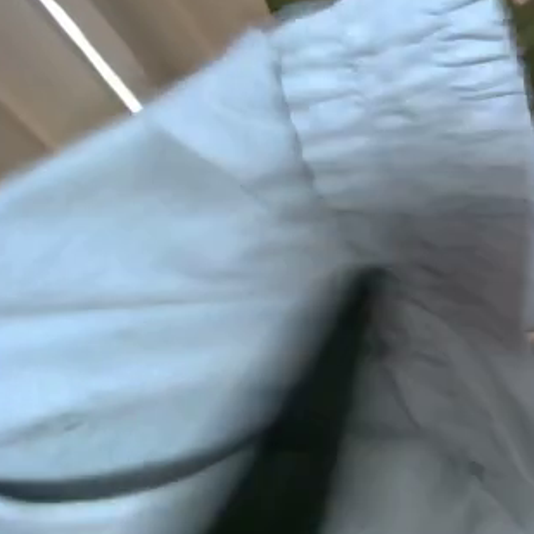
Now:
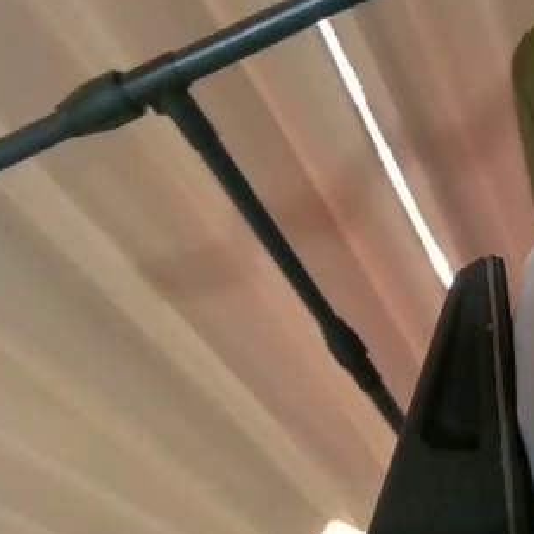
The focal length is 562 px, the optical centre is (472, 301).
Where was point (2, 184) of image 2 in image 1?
out of view
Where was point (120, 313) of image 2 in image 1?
out of view
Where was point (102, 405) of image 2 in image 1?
out of view
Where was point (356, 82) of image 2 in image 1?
[61, 20]
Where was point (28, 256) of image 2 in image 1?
out of view
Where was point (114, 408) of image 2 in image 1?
out of view
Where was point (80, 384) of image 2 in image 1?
out of view
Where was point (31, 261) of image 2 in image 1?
out of view
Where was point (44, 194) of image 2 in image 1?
out of view
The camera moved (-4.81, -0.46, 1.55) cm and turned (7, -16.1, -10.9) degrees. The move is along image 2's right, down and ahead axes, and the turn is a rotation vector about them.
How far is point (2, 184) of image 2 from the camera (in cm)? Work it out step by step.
Same point in image 1: out of view, so can't triangulate
Estimated depth ≈ 62.9 cm
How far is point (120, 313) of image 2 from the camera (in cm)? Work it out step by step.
Same point in image 1: out of view, so can't triangulate
Estimated depth ≈ 75.7 cm
